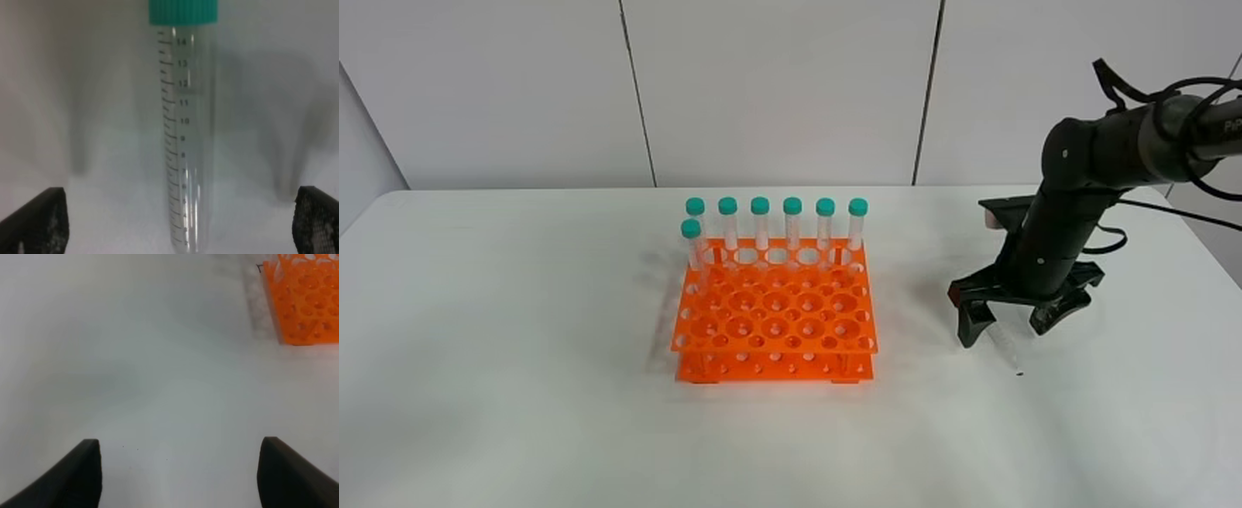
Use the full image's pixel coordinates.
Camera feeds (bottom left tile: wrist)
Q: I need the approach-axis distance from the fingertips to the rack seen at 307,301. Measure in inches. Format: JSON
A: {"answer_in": 12.9}
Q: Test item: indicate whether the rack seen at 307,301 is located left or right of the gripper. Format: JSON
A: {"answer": "right"}
